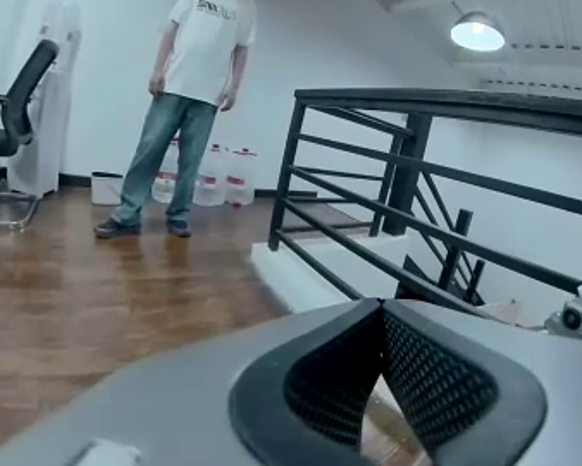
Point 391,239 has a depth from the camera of 1.96 metres.
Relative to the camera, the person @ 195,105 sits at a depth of 1.36 metres.
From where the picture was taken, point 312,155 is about 2.58 metres away.
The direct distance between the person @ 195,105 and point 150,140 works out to 0.30 metres.
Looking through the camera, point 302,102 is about 1.18 metres away.
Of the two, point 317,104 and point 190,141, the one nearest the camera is point 317,104.
